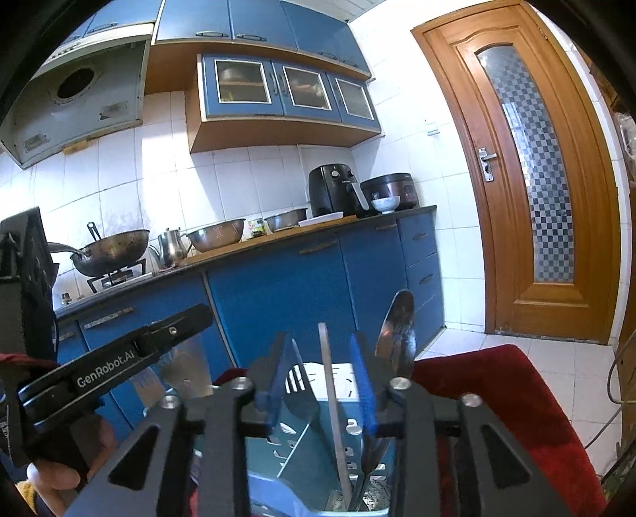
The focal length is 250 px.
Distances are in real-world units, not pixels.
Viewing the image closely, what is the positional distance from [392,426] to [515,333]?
5.012 feet

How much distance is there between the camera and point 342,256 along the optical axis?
0.876 meters

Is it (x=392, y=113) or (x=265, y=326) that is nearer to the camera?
(x=265, y=326)

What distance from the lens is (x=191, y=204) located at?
3.291 feet

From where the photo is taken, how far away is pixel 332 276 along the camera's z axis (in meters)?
0.846

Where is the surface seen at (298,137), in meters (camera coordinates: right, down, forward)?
(-0.115, -0.781, 1.214)

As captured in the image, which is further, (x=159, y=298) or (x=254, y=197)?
(x=254, y=197)

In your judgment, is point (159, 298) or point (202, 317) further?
point (159, 298)

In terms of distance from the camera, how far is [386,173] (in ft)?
4.810

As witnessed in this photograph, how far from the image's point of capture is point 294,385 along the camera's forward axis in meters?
0.142

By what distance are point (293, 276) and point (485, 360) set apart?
1.899ft

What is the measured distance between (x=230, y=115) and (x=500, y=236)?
55.64 inches

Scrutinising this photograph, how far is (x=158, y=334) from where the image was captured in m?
0.118

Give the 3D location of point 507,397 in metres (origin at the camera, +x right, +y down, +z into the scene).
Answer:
(0.240, 0.153, 0.211)

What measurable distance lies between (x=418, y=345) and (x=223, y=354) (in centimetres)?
105.7

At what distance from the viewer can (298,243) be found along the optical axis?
0.759 m

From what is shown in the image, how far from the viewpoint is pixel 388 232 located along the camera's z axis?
104.0 cm
